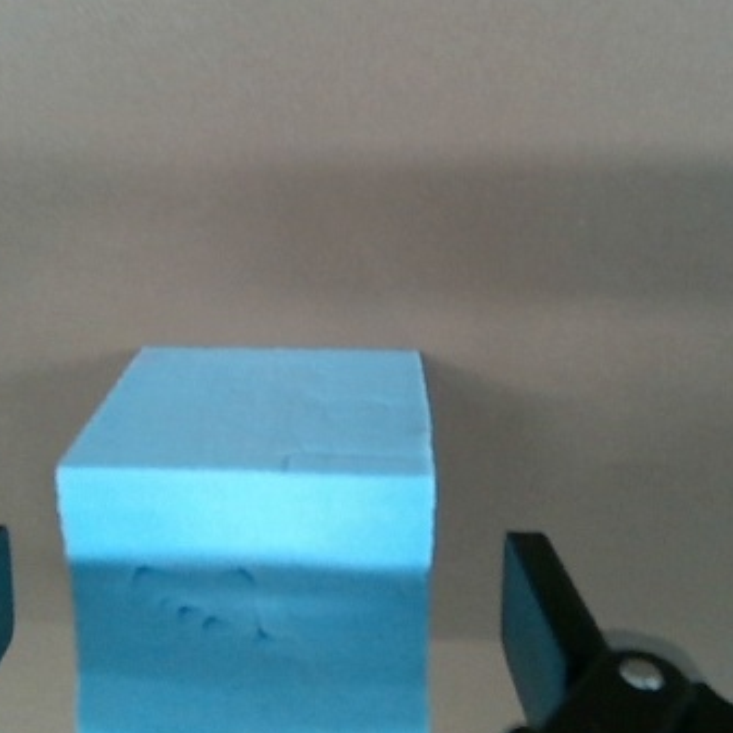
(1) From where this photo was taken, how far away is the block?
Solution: 0.130 m
